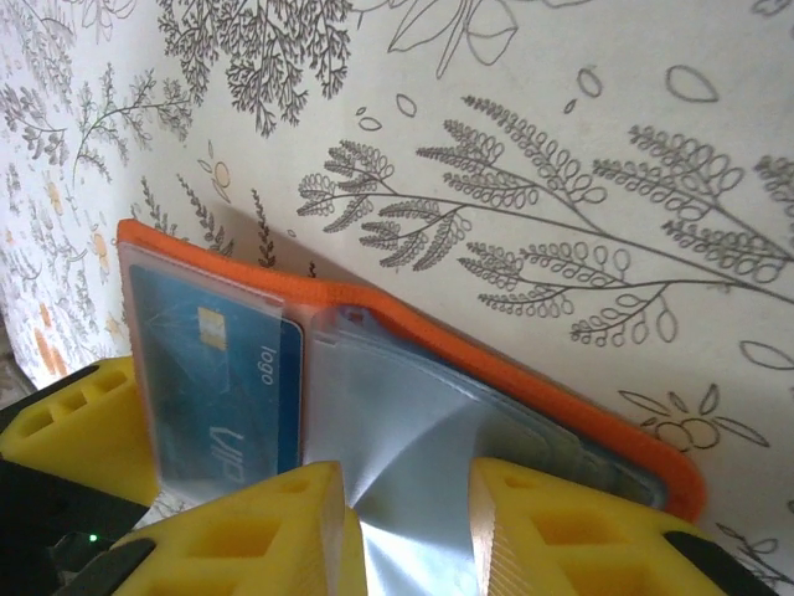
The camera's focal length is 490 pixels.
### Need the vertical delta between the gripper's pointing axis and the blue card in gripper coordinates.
up 0.4 cm

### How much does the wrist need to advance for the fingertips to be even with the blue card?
approx. 3.8 cm

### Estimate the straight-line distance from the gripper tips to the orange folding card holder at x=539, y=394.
approx. 3.1 cm

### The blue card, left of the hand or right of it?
left

